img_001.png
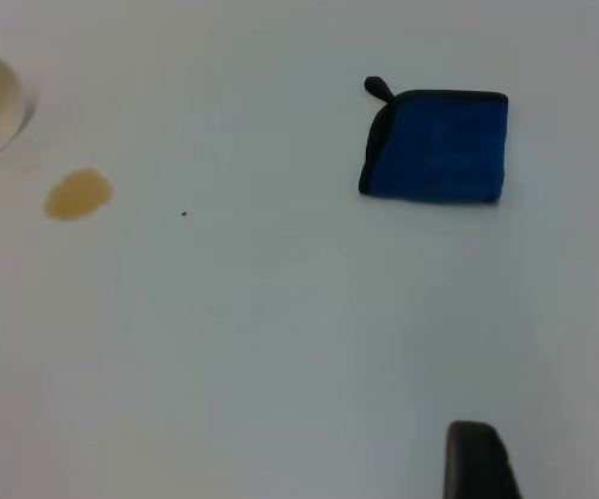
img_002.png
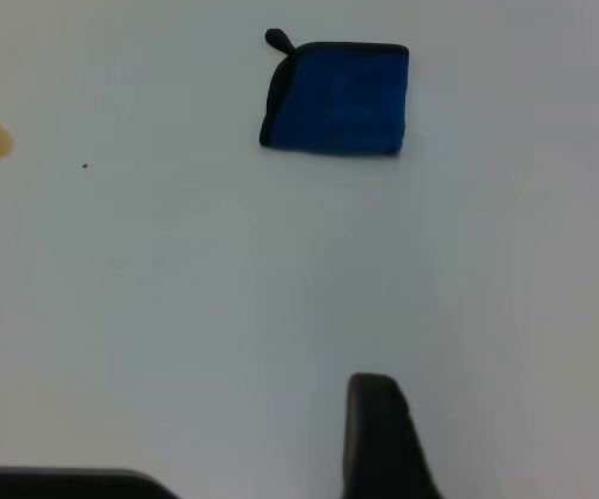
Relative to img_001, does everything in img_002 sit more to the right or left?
Left.
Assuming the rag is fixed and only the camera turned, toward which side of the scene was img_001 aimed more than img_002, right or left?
Left.
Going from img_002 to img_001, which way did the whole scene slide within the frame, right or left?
Right.
